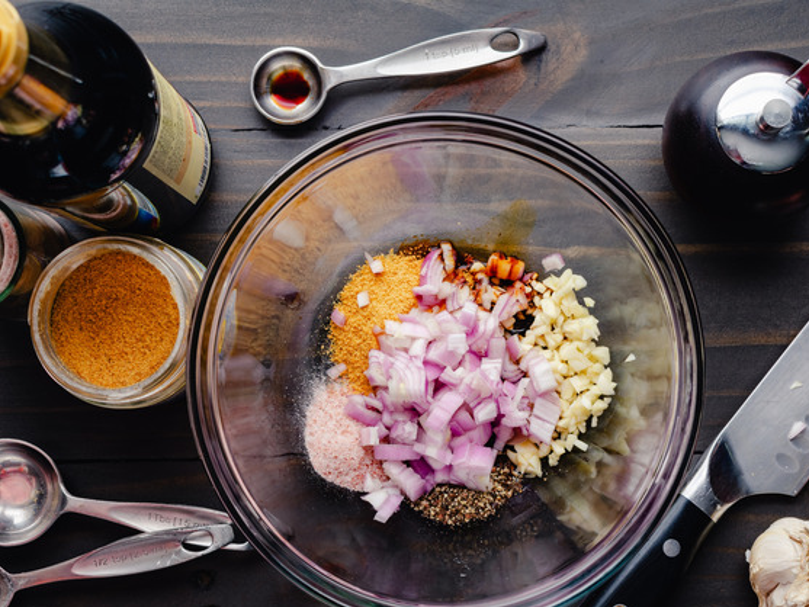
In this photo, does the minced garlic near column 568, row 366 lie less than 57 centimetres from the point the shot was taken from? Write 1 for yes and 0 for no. 1
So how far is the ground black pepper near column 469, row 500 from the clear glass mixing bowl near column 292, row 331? ~12 centimetres
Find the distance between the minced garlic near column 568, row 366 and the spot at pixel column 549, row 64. ~15 centimetres
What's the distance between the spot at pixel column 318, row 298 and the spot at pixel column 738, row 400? ~21 centimetres
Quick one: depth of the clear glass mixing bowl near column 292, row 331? ~39 centimetres
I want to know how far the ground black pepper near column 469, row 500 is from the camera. ~37 centimetres
